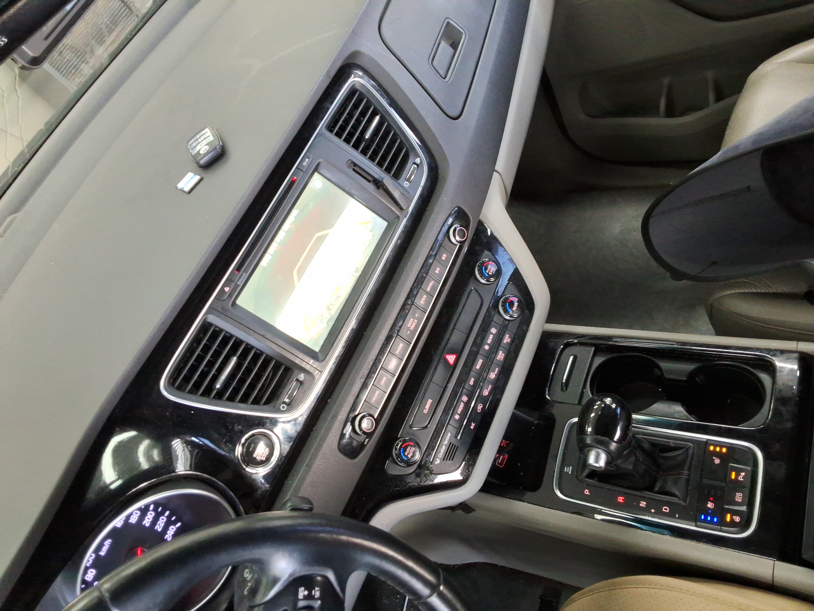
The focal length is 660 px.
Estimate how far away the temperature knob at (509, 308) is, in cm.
87.5
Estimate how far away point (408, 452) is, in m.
0.77
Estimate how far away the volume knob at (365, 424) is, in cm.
73.1
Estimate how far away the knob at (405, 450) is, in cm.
78.0
